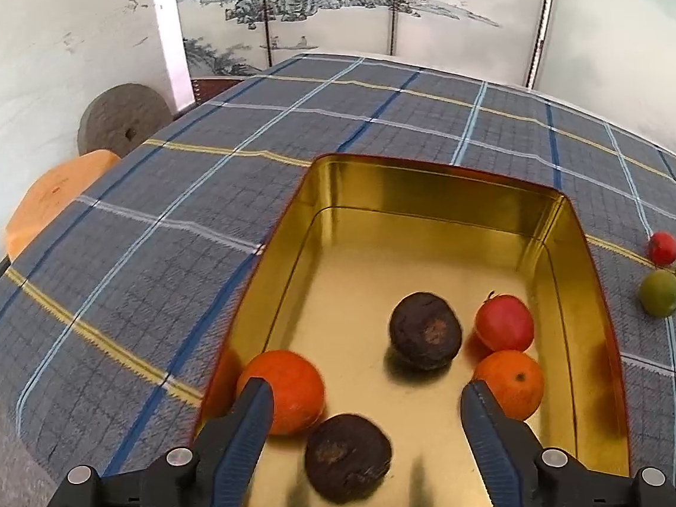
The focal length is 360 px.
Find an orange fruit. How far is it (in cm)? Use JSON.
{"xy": [296, 381], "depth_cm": 15.1}
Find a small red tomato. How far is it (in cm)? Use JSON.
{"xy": [503, 319], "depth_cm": 17.8}
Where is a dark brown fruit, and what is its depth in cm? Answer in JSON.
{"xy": [348, 453], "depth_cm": 13.6}
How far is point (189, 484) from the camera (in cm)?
6.5
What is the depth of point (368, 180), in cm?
24.0
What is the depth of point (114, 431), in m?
0.157
